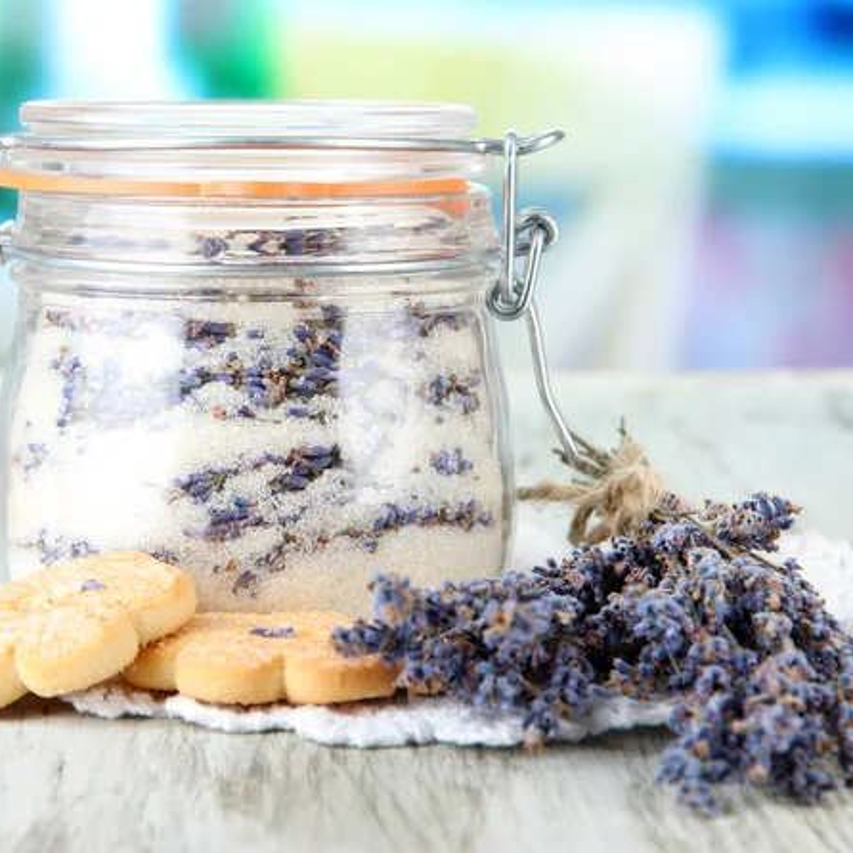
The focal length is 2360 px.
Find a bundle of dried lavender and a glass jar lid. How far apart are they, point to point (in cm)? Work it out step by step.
Bundle of dried lavender: pixel (656, 639), depth ~ 43.1 cm
Glass jar lid: pixel (241, 148), depth ~ 46.3 cm
Difference across the image ~ 12.2 cm
Depth difference = 46.3 - 43.1 = 3.2 cm
Total distance = sqrt(difference across the image**2 + depth difference**2) = sqrt(12.2**2 + 3.2**2) = 12.6 cm
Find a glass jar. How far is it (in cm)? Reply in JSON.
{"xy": [251, 343], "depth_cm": 46.6}
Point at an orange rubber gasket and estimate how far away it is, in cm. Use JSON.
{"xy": [217, 186], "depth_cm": 46.3}
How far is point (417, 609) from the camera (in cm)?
42.5
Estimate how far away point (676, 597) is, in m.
0.431
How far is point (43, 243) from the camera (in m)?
0.493
